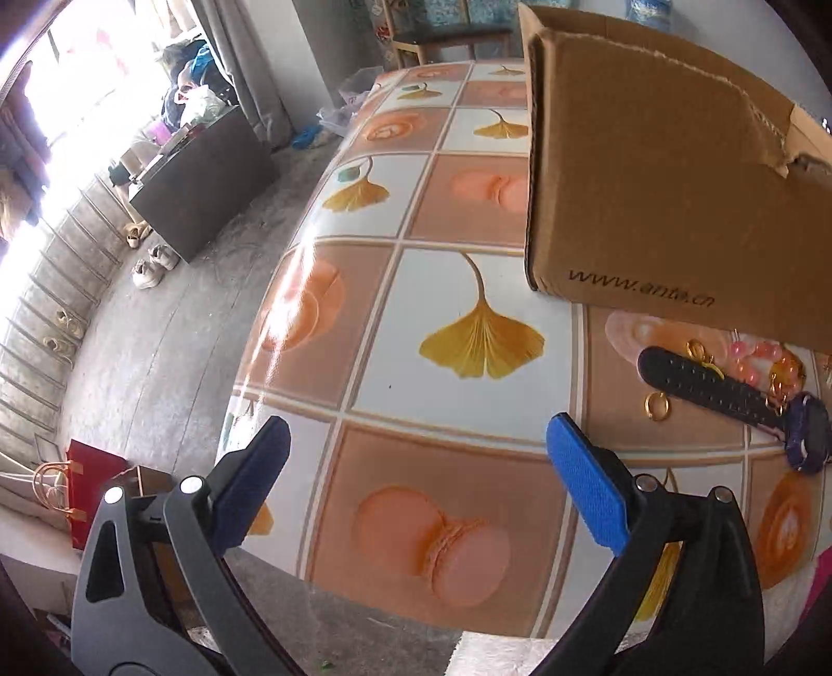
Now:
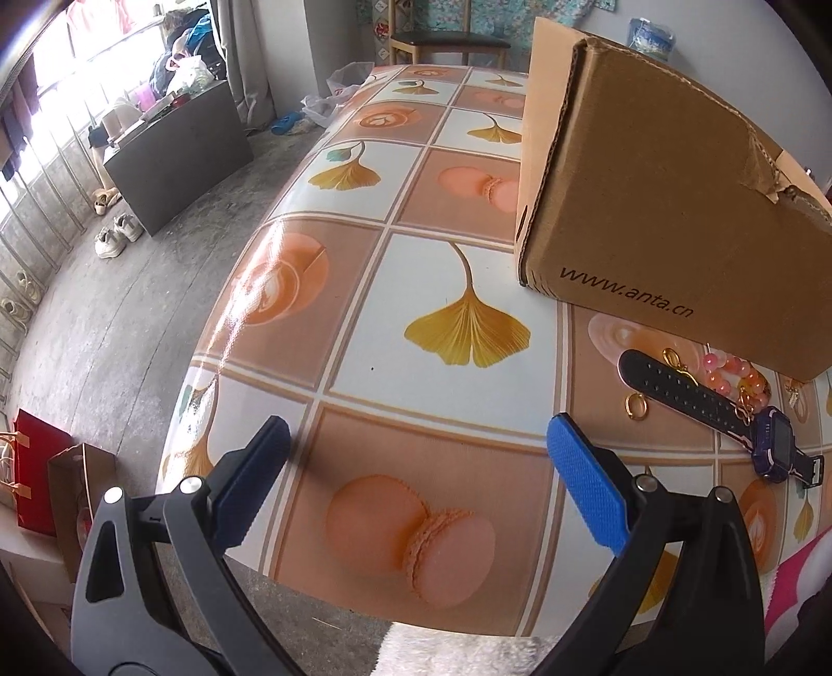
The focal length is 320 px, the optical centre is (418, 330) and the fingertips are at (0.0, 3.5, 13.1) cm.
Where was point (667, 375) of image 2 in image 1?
[691, 370]
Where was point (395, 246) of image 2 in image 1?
[407, 261]
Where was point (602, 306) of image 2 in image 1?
[618, 303]
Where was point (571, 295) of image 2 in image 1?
[584, 296]
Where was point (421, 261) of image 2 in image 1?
[433, 275]
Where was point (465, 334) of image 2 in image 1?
[479, 346]
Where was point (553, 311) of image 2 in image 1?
[567, 314]
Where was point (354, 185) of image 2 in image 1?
[364, 204]
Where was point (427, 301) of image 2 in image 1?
[439, 315]
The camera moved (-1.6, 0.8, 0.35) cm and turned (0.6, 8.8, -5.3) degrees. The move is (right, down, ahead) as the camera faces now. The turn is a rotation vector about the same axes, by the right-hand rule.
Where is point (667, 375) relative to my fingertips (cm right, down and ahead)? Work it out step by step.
Same point in image 1: (691, 370)
Lens distortion: too large to triangulate
Depth by eye ≈ 11.9 cm
Right of the camera ≈ 12.1 cm
Down from the camera ≈ 2.2 cm
From the fingertips = (right, down, depth) − fingertips = (12.1, 2.2, 11.9) − (0.0, 3.5, 13.1) = (12.1, -1.3, -1.2) cm
Between the fingers? no
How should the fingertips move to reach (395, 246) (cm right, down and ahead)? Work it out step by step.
Same point in image 1: (407, 261)
Lens distortion: small
With the camera's turn undone = (407, 261) rotated by (-0.6, -8.8, 5.3) degrees = (364, 260)
Disparity in x = 364 − 395 = -31 px
Pixels from centre = 364 − 418 = -54 px
Depth = (focal length × move right − pixels from centre × move ahead) ÷ disparity = (320 × (-1.6) − (-54) × 0.35) ÷ (-31) = (-512 − (-18.9)) ÷ (-31) = -493.1 ÷ (-31) = 15.9 cm
Right of the camera = (x − centre x) × depth ÷ focal length = (395 − 418) × 15.9 ÷ 320 = -1.1 cm
Down from the camera = (y − centre y) × depth ÷ focal length = (246 − 330) × 15.9 ÷ 320 = -4.2 cm
From the fingertips = (right, down, depth) − fingertips = (-1.1, -4.2, 15.9) − (0.0, 3.5, 13.1) = (-1.1, -7.7, 2.8) cm
Between the fingers? no
